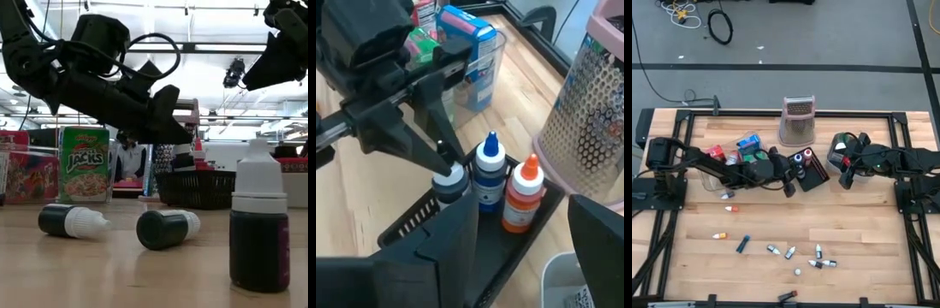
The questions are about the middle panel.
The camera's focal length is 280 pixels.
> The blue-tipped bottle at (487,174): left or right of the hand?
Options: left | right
left
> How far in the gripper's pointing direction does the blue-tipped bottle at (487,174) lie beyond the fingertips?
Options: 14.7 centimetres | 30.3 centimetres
14.7 centimetres
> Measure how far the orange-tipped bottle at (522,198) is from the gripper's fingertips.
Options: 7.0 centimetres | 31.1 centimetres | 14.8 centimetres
14.8 centimetres
